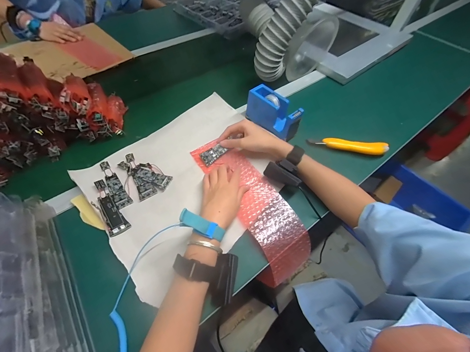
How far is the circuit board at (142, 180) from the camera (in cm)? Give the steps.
Edge pixels: (121, 161), (145, 199)
Actual span parallel to the image plane ~ 9.1 cm
Span in pixels = sqrt((145 - 121)**2 + (199 - 161)**2) = 45 px
Focal length ~ 200 px
Depth = focal length * actual span / span in pixels = 200 * 9.1 / 45 = 40.4 cm
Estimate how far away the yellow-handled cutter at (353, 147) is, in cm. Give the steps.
Edge pixels: (307, 142), (389, 150)
Actual span parallel to the image plane ~ 18.9 cm
Span in pixels = sqrt((389 - 307)**2 + (150 - 142)**2) = 82 px
Depth = focal length * actual span / span in pixels = 200 * 18.9 / 82 = 46.1 cm
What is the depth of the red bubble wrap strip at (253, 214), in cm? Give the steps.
Edge pixels: (215, 140), (289, 277)
Actual span parallel to the image plane ~ 31.6 cm
Span in pixels = sqrt((289 - 215)**2 + (277 - 140)**2) = 156 px
Depth = focal length * actual span / span in pixels = 200 * 31.6 / 156 = 40.5 cm
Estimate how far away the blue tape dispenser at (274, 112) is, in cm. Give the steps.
Edge pixels: (247, 96), (298, 126)
Actual span parallel to the image plane ~ 14.0 cm
Span in pixels = sqrt((298 - 247)**2 + (126 - 96)**2) = 59 px
Depth = focal length * actual span / span in pixels = 200 * 14.0 / 59 = 47.5 cm
